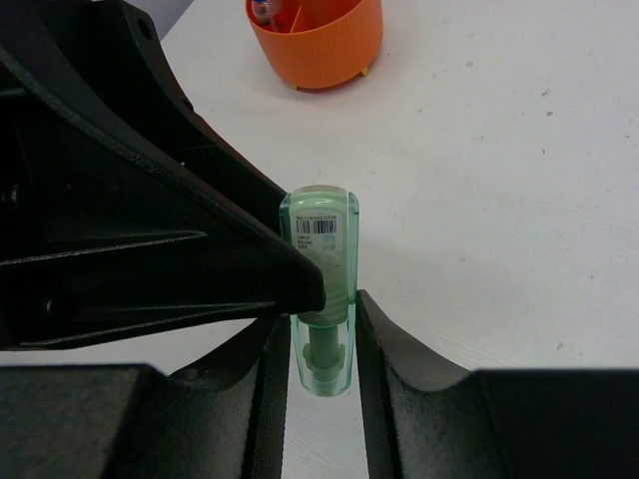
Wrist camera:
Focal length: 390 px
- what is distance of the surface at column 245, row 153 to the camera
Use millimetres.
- That's 467 mm.
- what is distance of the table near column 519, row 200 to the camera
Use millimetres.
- That's 360 mm.
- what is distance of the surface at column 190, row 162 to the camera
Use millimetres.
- That's 141 mm.
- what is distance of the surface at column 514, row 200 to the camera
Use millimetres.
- That's 361 mm.
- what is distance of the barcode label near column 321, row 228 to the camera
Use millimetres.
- That's 127 mm.
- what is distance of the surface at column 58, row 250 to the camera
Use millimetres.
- That's 104 mm.
